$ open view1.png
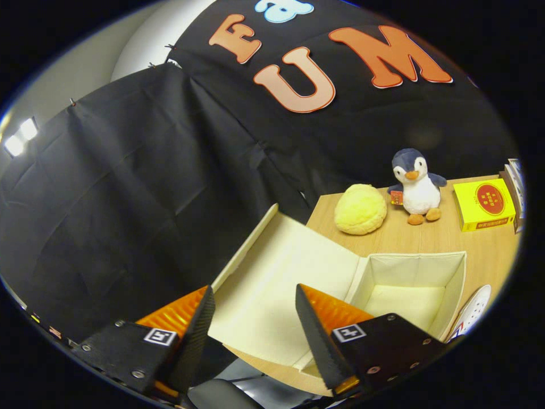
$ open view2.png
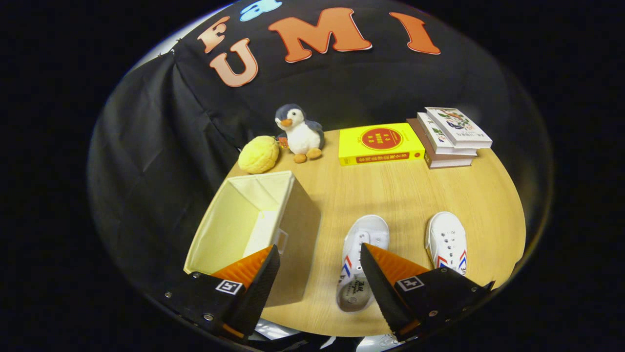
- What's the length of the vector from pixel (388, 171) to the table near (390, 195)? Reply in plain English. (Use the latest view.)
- 9.3 cm
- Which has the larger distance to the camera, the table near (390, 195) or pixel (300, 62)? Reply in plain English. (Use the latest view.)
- Pixel (300, 62) sits farther back.
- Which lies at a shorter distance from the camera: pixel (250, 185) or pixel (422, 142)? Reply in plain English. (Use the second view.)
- That's pixel (250, 185).
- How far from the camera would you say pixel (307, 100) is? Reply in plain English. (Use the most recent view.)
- Looks like 65.2 cm.
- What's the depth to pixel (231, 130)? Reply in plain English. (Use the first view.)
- Somewhere near 88.5 cm.
